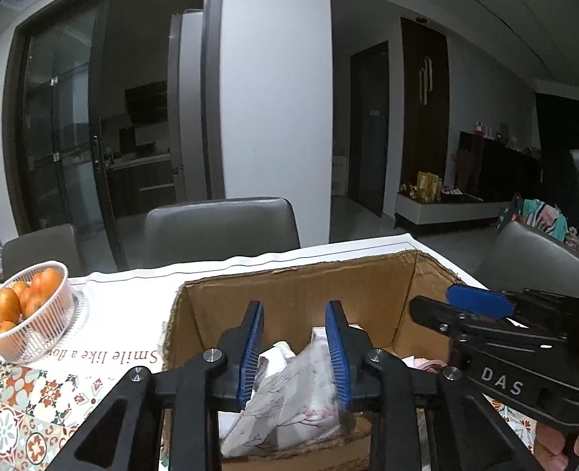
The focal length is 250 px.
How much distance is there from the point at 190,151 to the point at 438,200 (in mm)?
2184

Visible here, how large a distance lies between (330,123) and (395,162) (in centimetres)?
143.8

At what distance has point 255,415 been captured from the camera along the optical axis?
11.0 cm

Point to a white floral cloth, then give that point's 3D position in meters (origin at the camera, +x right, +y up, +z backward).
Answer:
[297,401], at (0.004, -0.083, -0.108)

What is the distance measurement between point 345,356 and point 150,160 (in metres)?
3.33

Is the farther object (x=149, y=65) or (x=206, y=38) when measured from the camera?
(x=149, y=65)

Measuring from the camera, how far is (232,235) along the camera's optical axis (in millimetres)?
559

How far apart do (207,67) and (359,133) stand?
8.237 feet

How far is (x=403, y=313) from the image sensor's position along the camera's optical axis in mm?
264

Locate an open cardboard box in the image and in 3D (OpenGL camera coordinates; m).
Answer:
(297,289), at (0.007, -0.047, -0.217)

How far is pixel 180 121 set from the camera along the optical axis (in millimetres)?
1257

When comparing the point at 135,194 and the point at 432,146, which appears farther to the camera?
the point at 135,194

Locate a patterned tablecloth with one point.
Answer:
(21, 409)

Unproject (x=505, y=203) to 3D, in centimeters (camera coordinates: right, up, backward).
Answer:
(277.4, 44.5, -237.2)

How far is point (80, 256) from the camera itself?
0.49 m

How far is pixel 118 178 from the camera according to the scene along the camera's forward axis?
2.69 m

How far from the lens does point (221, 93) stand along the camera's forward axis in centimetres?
107.7

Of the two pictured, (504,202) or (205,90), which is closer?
(205,90)

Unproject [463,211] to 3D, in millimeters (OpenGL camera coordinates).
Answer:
(1824, 262, -2203)

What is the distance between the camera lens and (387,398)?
0.06 meters
